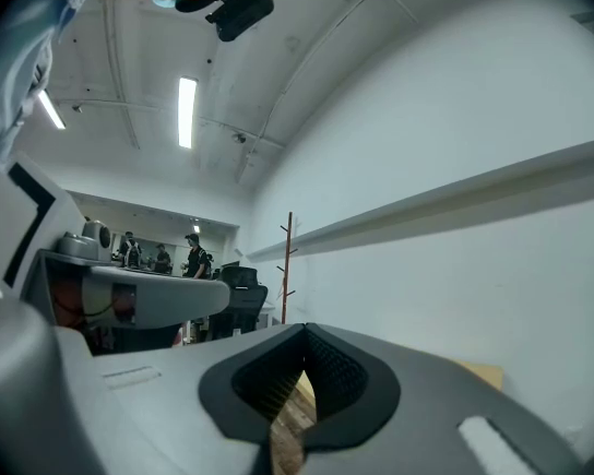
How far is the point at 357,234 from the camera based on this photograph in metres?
1.08

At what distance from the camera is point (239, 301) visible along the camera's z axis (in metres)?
1.20

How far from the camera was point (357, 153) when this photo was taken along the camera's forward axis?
1.00 m

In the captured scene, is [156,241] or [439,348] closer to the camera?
[439,348]

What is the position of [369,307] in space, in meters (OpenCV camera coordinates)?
(0.431, 0.416, 0.882)

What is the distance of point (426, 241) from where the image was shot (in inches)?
26.65

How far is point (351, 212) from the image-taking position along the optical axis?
3.177ft

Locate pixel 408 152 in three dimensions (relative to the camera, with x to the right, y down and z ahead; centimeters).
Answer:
(55.3, -43.3, 67.5)

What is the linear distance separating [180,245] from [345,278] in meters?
5.58

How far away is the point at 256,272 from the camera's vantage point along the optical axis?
4.362 feet

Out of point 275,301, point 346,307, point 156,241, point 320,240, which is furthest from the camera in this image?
point 156,241

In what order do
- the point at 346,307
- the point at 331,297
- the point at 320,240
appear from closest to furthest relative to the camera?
the point at 346,307 → the point at 331,297 → the point at 320,240

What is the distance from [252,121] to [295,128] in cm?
64.6

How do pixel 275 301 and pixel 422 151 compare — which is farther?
pixel 275 301

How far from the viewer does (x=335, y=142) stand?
1246 millimetres

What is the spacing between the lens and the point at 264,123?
6.032 feet

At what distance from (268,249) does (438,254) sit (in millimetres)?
1935

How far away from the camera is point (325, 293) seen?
48.86 inches

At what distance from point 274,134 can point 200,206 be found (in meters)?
2.03

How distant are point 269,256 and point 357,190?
5.678ft

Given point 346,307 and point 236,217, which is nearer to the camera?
point 346,307

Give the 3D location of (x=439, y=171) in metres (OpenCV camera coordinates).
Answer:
(0.598, -0.284, 0.536)

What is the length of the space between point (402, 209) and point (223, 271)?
4.163 feet
